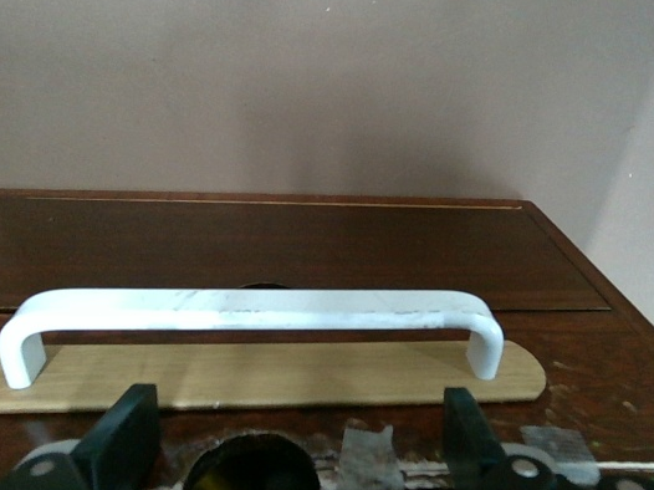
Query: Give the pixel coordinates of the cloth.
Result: I can't tell, because I don't see any cloth.
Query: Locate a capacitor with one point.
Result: I can't find the capacitor in this picture.
